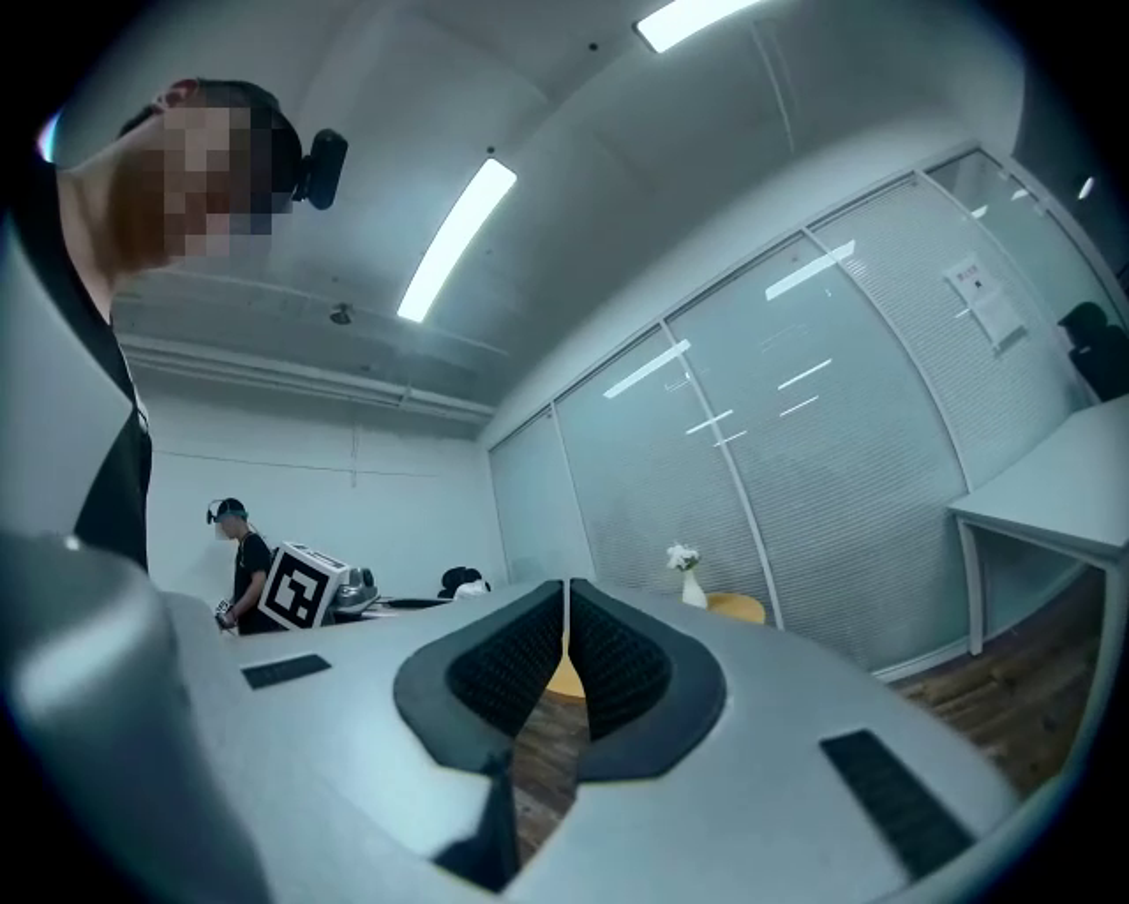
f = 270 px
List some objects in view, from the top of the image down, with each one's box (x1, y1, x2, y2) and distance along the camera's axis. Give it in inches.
- black office chair: [437, 567, 482, 600], 77.4 in
- white flower vase: [683, 569, 707, 609], 38.4 in
- yellow chair: [707, 593, 766, 625], 35.2 in

